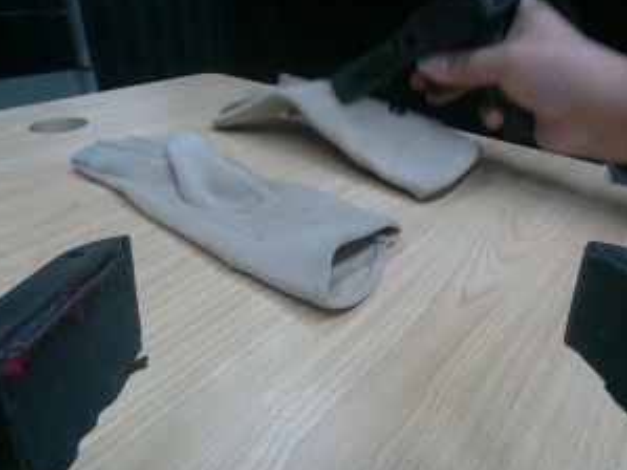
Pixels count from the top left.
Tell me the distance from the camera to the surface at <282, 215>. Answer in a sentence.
By my estimate, the surface at <282, 215> is 26 centimetres from the camera.
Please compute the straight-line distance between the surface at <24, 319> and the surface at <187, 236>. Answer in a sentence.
As the crow flies, the surface at <24, 319> to the surface at <187, 236> is 19 centimetres.
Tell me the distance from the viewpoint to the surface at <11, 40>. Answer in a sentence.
The photo places the surface at <11, 40> at a depth of 151 centimetres.
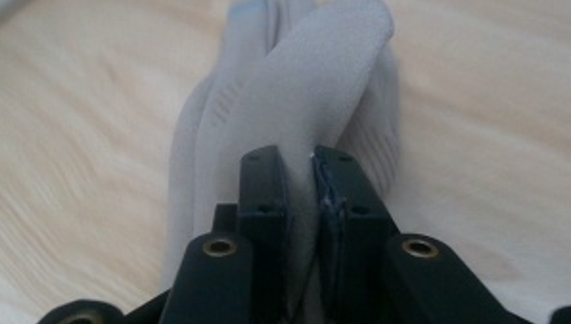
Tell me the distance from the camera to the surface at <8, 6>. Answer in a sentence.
By my estimate, the surface at <8, 6> is 21 centimetres from the camera.
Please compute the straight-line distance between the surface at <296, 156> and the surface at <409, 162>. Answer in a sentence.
As the crow flies, the surface at <296, 156> to the surface at <409, 162> is 7 centimetres.
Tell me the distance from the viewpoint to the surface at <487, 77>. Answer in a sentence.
The photo places the surface at <487, 77> at a depth of 18 centimetres.
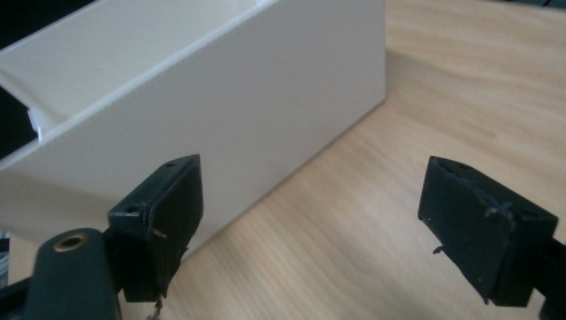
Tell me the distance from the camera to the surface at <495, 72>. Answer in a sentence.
By my estimate, the surface at <495, 72> is 27 centimetres from the camera.
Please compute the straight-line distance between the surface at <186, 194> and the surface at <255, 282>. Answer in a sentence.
As the crow flies, the surface at <186, 194> to the surface at <255, 282> is 15 centimetres.
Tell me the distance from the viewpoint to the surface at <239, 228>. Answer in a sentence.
The photo places the surface at <239, 228> at a depth of 24 centimetres.
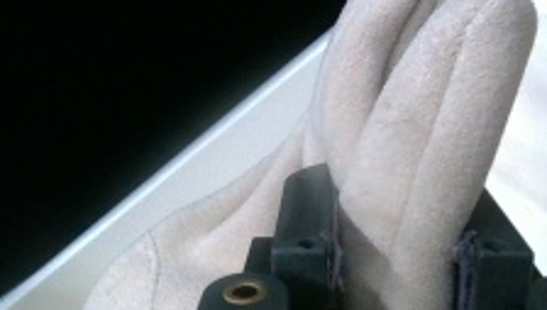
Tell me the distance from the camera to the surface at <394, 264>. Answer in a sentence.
By my estimate, the surface at <394, 264> is 8 centimetres from the camera.
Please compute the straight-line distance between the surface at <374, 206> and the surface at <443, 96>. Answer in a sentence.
As the crow flies, the surface at <374, 206> to the surface at <443, 96> is 2 centimetres.
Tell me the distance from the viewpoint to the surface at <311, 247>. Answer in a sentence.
The photo places the surface at <311, 247> at a depth of 8 centimetres.
